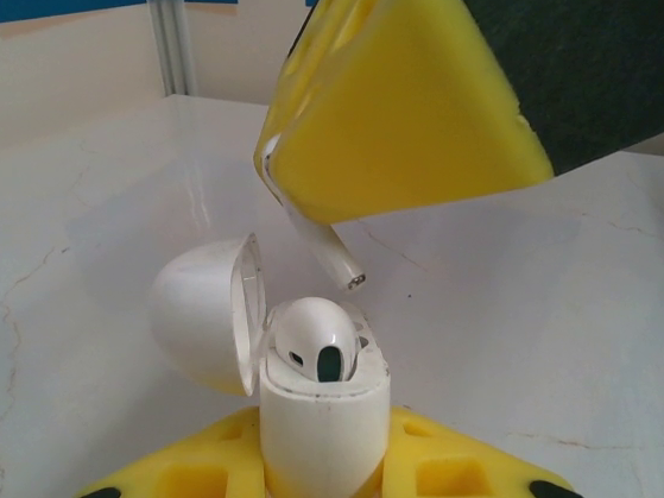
Looking at the spot at pixel (587, 138) and the spot at pixel (198, 155), what sits nearer the lens is the spot at pixel (587, 138).
The distance from the camera to the spot at pixel (117, 292) minus the distance to the spot at pixel (356, 426) comes out to 0.245 m.
From the lens, the spot at pixel (49, 133) is about 0.604 m away.
